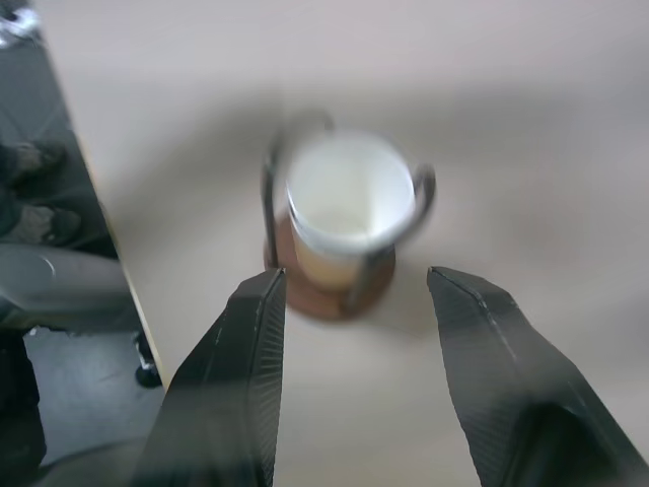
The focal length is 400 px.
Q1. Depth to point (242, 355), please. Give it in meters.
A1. 0.064

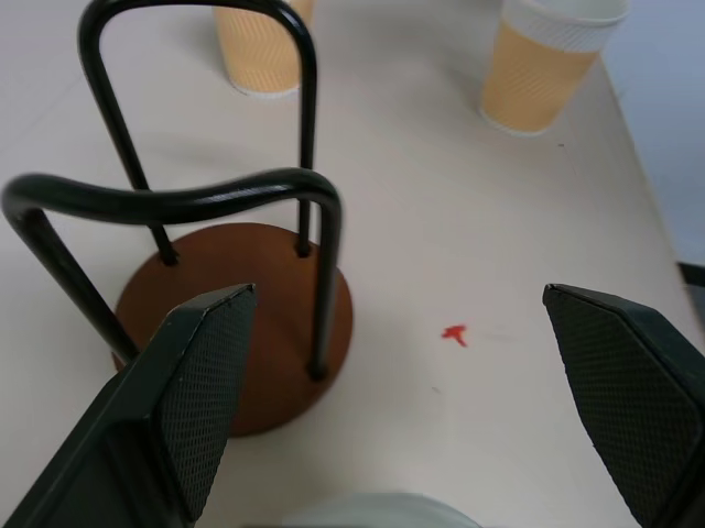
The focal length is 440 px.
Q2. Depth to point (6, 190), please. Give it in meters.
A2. 0.088

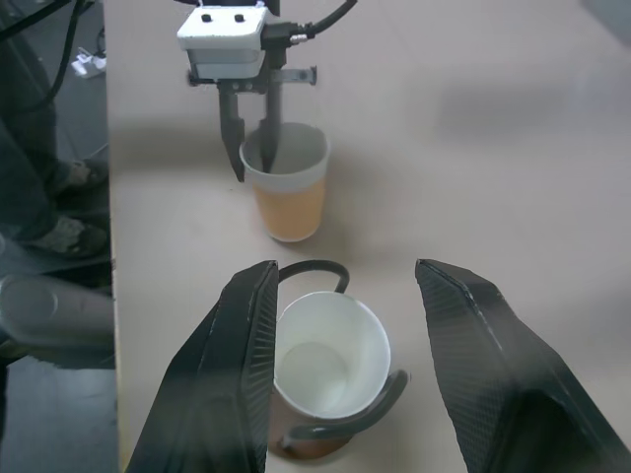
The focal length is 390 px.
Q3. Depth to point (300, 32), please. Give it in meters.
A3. 0.225

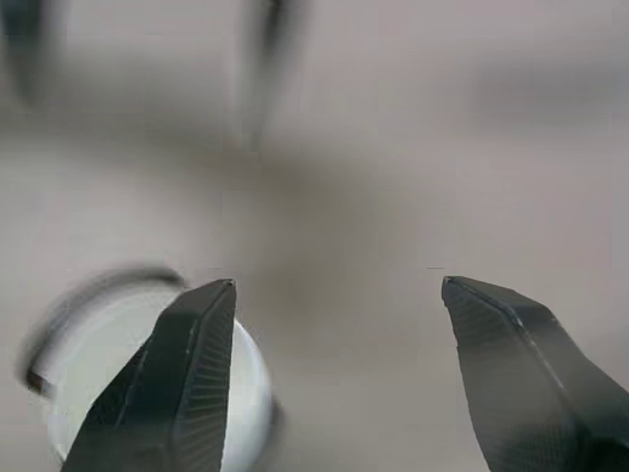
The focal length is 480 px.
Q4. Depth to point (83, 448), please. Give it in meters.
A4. 0.058

